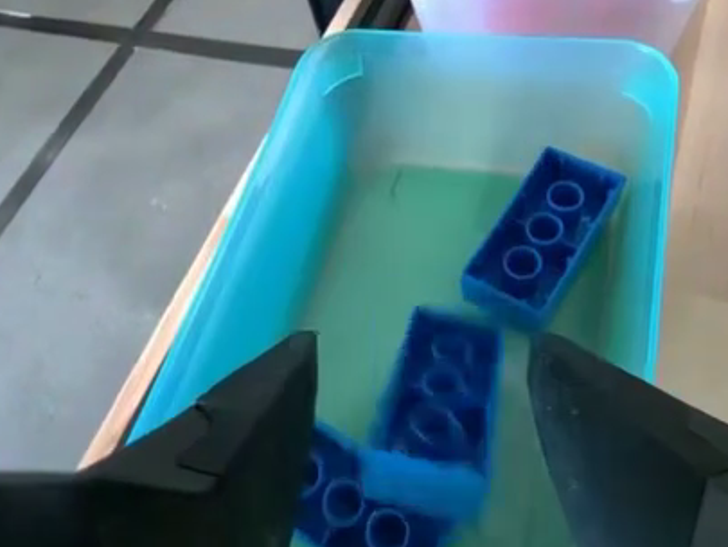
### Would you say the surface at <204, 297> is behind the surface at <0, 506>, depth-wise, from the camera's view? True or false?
True

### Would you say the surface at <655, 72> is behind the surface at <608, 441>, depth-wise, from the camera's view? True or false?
True

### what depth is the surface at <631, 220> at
Around 19.2 centimeters

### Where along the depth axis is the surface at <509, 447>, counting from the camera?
Around 19.5 centimeters

